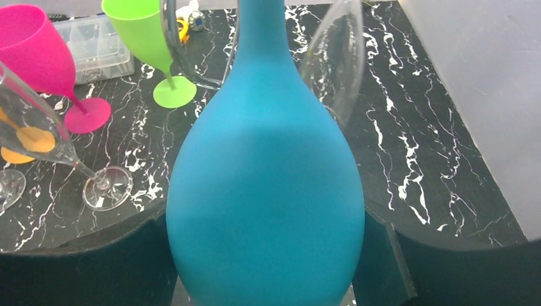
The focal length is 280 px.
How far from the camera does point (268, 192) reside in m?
0.079

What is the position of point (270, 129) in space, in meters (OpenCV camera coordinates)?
(0.000, -0.007, 0.077)

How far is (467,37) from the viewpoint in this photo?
1.430 ft

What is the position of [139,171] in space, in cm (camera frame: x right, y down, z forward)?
(-19.5, 2.4, 40.9)

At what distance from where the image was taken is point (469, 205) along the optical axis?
382 mm

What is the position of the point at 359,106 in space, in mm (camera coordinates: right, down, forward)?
(151, -84, 470)

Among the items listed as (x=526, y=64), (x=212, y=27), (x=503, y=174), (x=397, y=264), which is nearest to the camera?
(x=397, y=264)

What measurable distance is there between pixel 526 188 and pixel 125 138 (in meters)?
0.575

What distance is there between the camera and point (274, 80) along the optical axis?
0.080 meters

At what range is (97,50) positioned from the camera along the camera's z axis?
48.0cm

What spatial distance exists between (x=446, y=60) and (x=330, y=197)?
0.531 meters

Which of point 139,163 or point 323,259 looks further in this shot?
point 139,163

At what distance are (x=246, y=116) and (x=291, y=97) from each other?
1.5 cm

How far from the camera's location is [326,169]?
8.4 cm

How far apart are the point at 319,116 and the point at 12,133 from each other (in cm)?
28.7

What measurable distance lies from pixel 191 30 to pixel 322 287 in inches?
23.51

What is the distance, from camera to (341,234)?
0.089 metres

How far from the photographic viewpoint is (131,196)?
0.390 m

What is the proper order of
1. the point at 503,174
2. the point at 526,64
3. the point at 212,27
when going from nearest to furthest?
the point at 526,64, the point at 503,174, the point at 212,27

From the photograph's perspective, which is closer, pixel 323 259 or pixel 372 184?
pixel 323 259

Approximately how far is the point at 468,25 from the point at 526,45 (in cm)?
11.1

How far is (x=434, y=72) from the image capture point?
1.677 ft

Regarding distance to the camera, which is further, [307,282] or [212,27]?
[212,27]
